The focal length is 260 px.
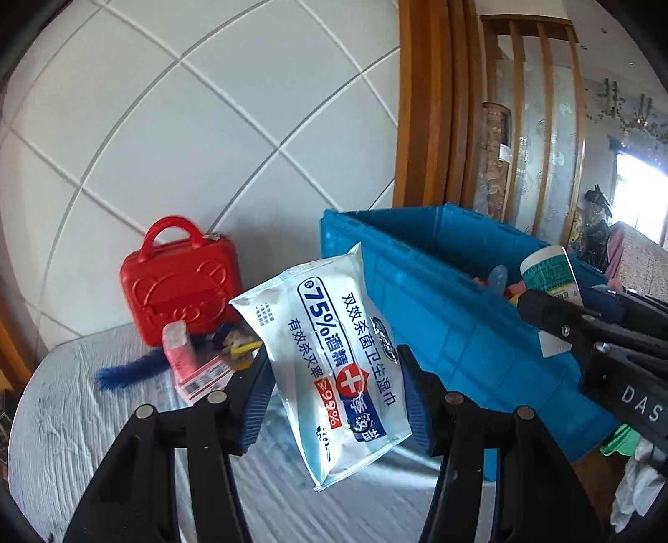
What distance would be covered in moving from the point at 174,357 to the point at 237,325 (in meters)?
0.215

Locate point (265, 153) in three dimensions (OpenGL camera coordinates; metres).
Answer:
(-0.187, 0.354, -0.628)

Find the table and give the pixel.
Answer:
(84,418)

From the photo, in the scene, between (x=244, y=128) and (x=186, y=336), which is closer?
(x=186, y=336)

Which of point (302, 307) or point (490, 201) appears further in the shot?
point (490, 201)

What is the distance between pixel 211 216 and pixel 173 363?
1.343 feet

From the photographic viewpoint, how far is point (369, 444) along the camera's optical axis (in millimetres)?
98

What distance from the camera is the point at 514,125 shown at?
102.3cm

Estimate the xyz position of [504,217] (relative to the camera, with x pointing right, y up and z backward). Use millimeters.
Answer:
(1030, 387, -1272)

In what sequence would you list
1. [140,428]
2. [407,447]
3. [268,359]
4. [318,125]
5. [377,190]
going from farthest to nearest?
[377,190]
[318,125]
[407,447]
[268,359]
[140,428]

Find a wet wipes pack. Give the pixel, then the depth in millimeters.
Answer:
(330, 368), 105 millimeters

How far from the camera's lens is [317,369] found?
105 mm

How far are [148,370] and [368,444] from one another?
55.9cm

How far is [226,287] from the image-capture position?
53.9cm

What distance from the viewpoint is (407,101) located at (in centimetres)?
70.1

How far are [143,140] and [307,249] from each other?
606 mm

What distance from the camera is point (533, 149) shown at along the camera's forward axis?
3.385 ft

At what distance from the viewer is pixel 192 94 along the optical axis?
17.77 inches

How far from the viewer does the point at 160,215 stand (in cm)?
54.9
